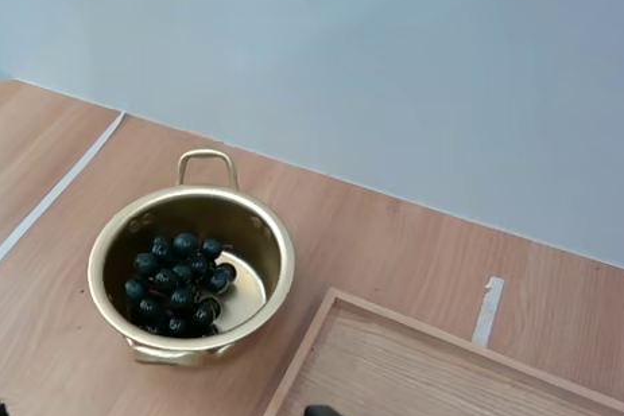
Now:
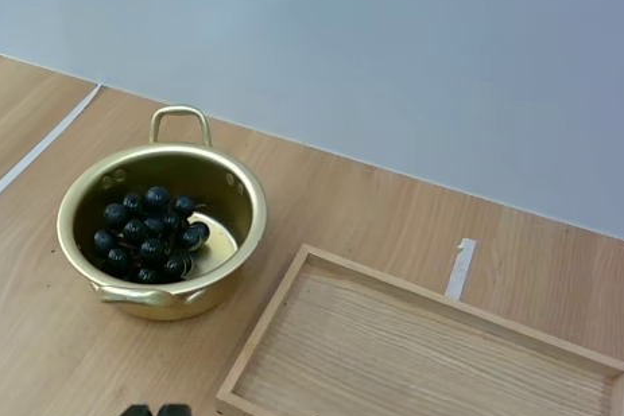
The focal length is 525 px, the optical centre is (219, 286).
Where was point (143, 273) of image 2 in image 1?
[173, 323]
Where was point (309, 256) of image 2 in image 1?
[336, 300]
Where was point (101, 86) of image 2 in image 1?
[125, 114]
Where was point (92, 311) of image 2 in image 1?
[122, 355]
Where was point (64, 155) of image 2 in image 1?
[89, 189]
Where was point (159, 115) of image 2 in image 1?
[185, 157]
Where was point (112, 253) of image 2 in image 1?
[143, 303]
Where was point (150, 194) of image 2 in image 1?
[178, 241]
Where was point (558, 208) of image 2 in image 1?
[588, 245]
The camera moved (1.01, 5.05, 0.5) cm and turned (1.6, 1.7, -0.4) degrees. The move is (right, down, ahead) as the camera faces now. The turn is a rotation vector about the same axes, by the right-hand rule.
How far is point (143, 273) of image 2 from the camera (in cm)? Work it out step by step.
Match in image 1: (173, 323)
Lens distortion: small
With the camera's turn undone = (173, 323) rotated by (-1.6, -1.7, 0.4) degrees = (157, 338)
Disparity in y = 338 - 273 = 65 px
Pixels from centre = 338 - 286 = 52 px
Depth = (focal length * move down - pixels from centre * move ahead) / disparity = (525 * 5.05 - 52 * 0.5) / 65 = (2651.25 - 26) / 65 = 2625.25 / 65 = 40.4 cm
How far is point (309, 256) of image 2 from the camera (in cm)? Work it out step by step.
Match in image 1: (336, 300)
Lens distortion: small
With the camera's turn undone = (336, 300) rotated by (-1.6, -1.7, 0.4) degrees = (320, 315)
Disparity in y = 315 - 256 = 59 px
Pixels from centre = 315 - 286 = 29 px
Depth = (focal length * move down - pixels from centre * move ahead) / disparity = (525 * 5.05 - 29 * 0.5) / 59 = (2651.25 - 14.5) / 59 = 2636.75 / 59 = 44.7 cm
